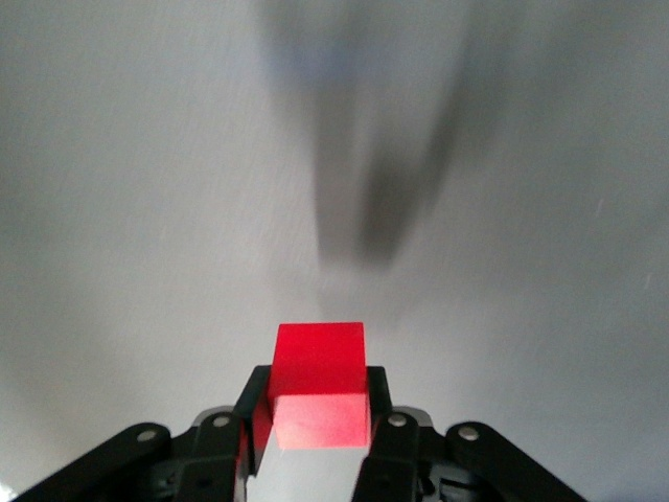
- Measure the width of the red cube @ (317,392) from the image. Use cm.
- 3.3 cm
